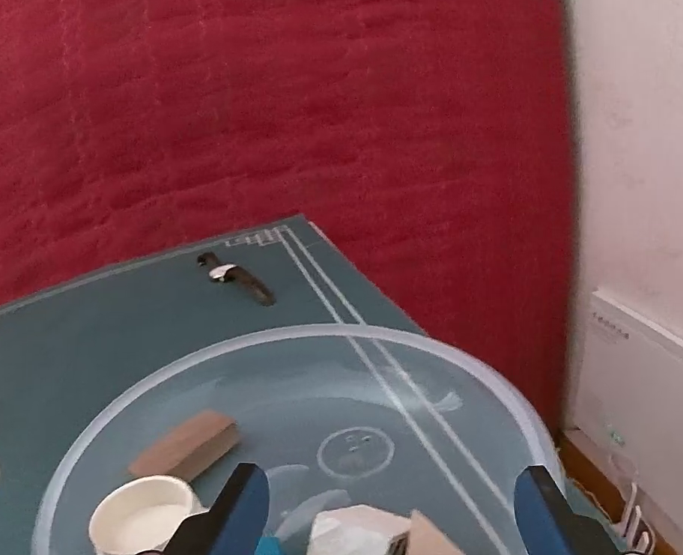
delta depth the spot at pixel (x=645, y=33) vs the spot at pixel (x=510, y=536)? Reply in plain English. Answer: The difference in camera distance, the spot at pixel (x=645, y=33) minus the spot at pixel (x=510, y=536), is 0.370 m.
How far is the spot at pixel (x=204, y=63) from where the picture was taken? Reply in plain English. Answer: The range from the camera to the spot at pixel (x=204, y=63) is 0.562 m.
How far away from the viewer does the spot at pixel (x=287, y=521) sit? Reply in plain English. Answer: The camera depth at the spot at pixel (x=287, y=521) is 0.176 m.
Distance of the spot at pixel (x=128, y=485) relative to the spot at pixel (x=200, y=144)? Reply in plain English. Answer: The real-world distance between the spot at pixel (x=200, y=144) and the spot at pixel (x=128, y=485) is approximately 0.510 m.
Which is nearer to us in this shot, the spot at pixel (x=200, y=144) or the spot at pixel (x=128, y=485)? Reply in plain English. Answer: Of the spot at pixel (x=200, y=144) and the spot at pixel (x=128, y=485), the one in front from the camera's view is the spot at pixel (x=128, y=485).
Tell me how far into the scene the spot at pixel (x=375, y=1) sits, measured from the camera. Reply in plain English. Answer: From where the picture was taken, the spot at pixel (x=375, y=1) is about 0.586 m away.
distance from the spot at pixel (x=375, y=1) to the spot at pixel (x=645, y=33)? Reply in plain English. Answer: Taking depth into account, the spot at pixel (x=375, y=1) and the spot at pixel (x=645, y=33) are 0.407 m apart.
